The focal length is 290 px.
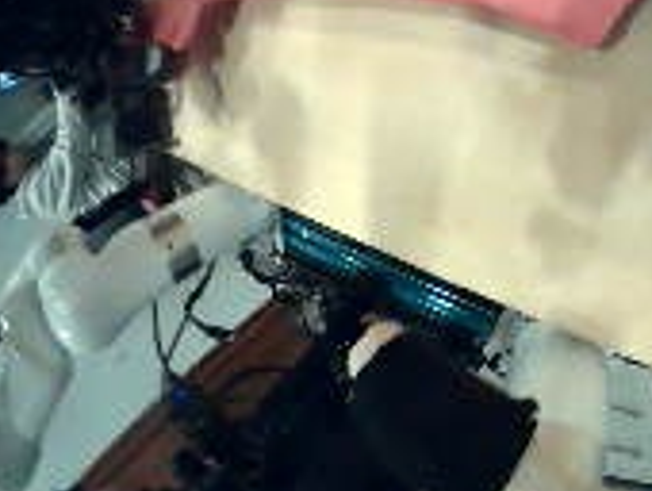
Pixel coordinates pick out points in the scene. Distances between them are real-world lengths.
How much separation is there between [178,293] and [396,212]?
2.015 m

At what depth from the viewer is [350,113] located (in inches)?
8.39

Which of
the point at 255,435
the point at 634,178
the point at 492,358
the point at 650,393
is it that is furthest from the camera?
the point at 650,393

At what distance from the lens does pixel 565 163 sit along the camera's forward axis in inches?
4.94

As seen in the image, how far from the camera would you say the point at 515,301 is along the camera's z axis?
19.3cm

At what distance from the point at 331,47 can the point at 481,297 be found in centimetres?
27.2

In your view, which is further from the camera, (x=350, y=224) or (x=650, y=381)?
(x=650, y=381)

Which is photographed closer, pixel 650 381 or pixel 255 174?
pixel 255 174

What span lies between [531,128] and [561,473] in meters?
0.214

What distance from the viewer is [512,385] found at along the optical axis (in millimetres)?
192

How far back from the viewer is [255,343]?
5.424 ft

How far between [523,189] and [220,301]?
1.933 metres

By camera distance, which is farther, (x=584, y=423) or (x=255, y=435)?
(x=255, y=435)

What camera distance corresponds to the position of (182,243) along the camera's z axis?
1.143 ft

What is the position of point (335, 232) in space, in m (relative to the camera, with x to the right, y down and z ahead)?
(0.011, -0.017, 0.370)

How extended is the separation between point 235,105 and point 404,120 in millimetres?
206

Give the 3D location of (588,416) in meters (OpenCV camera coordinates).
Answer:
(0.173, 0.125, 0.126)

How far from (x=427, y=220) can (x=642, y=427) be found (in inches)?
44.08

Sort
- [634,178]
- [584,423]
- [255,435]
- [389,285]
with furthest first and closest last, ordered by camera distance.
[389,285], [255,435], [584,423], [634,178]

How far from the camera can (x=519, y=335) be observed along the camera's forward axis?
23.9cm

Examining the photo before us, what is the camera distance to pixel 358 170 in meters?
0.236

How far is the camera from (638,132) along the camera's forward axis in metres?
0.087

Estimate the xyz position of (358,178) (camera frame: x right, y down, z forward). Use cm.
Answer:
(2.6, -5.7, 24.1)
